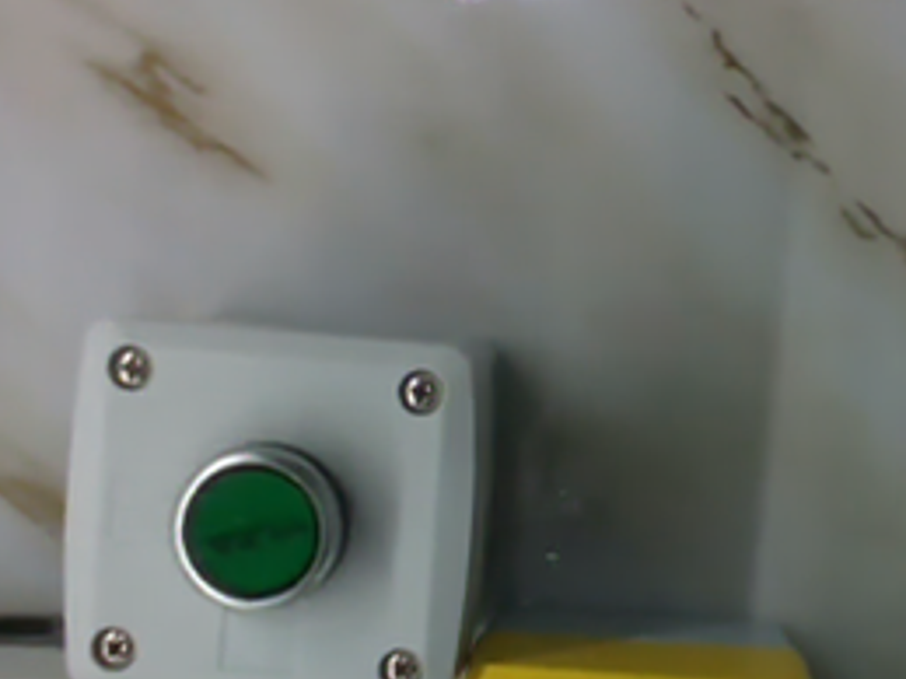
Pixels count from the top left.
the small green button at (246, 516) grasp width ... 2.4 cm
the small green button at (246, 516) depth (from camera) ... 27.6 cm
